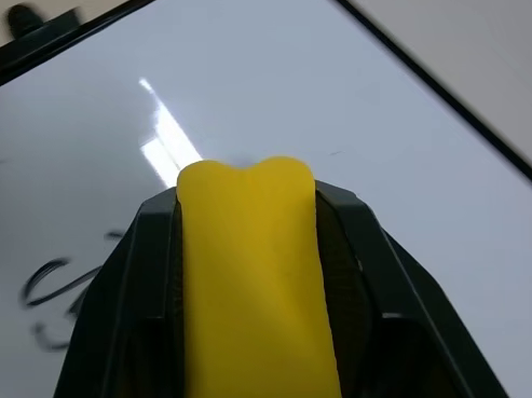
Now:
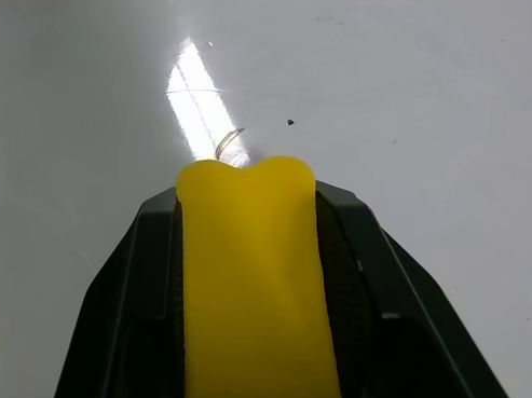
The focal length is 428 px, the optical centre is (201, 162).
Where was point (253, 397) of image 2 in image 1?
moved
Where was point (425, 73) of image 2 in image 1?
hidden
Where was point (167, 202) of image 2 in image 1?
on the gripper
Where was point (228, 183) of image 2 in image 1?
moved
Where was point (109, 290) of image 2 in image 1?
on the gripper
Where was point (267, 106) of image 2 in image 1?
hidden
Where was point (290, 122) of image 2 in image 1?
hidden
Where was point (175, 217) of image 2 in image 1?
on the gripper
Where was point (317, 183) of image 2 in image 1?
on the gripper
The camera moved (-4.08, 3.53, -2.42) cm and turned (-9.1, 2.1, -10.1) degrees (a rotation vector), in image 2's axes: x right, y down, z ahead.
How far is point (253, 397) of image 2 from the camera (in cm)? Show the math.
In image 1: it moved, so can't triangulate
Depth by eye: about 6.7 cm
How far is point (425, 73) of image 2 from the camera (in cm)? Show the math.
In image 1: hidden, so can't triangulate
Depth by eye: about 13.5 cm
